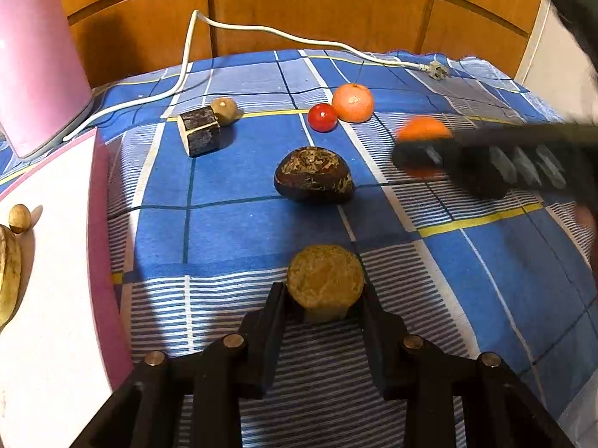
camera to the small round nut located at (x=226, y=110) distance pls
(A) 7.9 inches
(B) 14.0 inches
(A) 7.9 inches
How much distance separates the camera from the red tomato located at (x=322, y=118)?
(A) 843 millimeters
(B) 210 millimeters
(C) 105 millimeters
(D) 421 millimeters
(B) 210 millimeters
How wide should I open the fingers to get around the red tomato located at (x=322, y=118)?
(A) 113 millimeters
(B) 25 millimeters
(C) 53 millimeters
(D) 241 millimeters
(B) 25 millimeters
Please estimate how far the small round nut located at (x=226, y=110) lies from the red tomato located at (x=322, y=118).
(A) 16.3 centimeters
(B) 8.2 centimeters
(B) 8.2 centimeters
